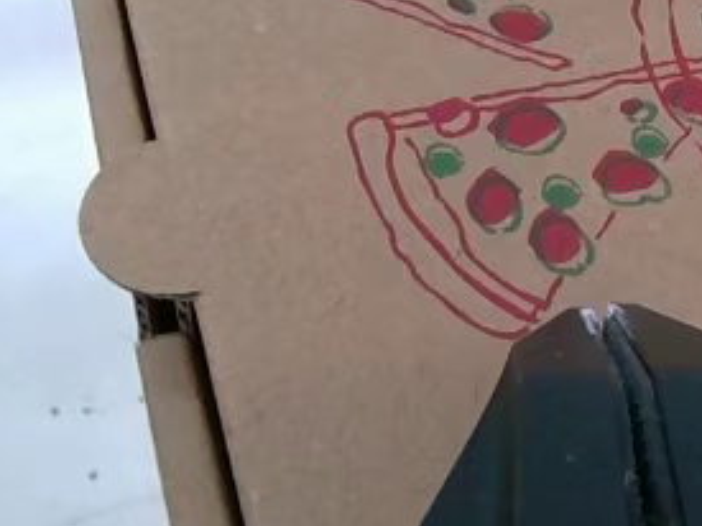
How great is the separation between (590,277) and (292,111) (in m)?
0.04

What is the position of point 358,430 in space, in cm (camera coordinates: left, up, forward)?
(-0.1, -1.7, 10.0)

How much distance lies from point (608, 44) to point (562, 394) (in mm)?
70

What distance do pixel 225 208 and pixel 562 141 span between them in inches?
1.62

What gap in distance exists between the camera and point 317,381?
103 millimetres

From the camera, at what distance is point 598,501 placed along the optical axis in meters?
0.07

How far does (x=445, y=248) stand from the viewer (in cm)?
11.3

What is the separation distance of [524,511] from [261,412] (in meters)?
0.04

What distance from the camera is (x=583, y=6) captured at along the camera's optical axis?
133 millimetres

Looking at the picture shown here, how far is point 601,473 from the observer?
0.07 metres

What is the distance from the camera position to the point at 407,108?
4.89 inches

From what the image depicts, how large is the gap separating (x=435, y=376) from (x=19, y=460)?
9.9 cm

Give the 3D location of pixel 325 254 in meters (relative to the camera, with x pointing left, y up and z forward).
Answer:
(0.003, 0.001, 0.111)

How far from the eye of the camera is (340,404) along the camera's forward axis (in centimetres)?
10.2

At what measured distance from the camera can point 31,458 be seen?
0.18m

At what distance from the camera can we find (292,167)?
0.12 m

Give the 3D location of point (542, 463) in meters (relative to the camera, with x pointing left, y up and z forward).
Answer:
(-0.013, -0.014, 0.068)
